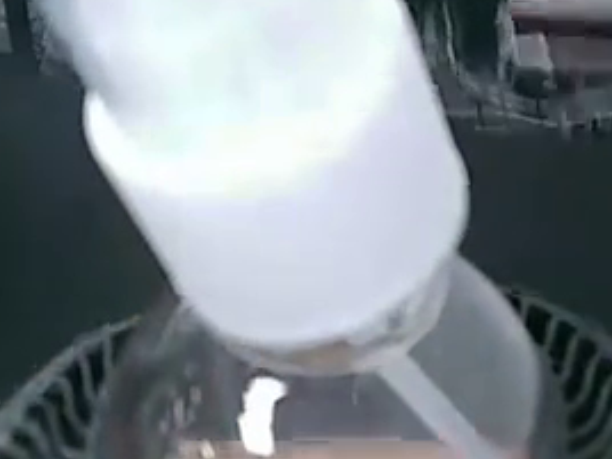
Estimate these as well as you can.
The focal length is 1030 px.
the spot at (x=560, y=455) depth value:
10.1 centimeters.
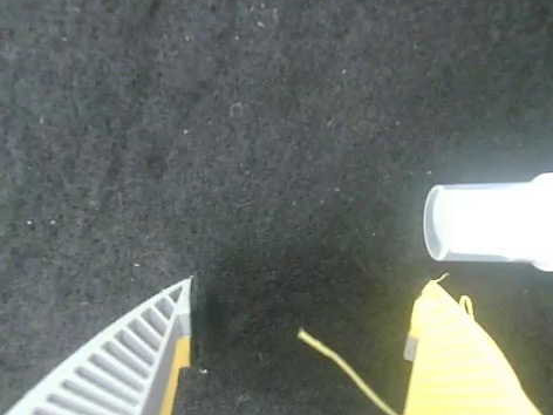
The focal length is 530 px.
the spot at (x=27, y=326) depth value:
13.6 centimeters.
